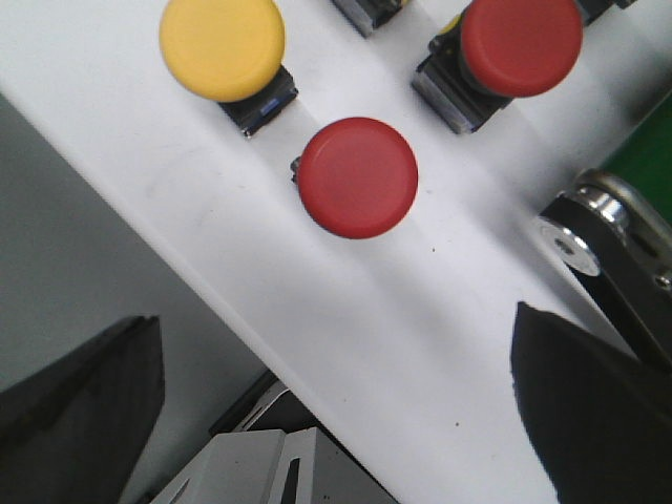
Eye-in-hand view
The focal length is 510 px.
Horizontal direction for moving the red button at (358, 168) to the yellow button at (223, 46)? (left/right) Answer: left
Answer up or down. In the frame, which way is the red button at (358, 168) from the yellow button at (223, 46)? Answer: down
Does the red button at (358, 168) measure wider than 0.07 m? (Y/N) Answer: N
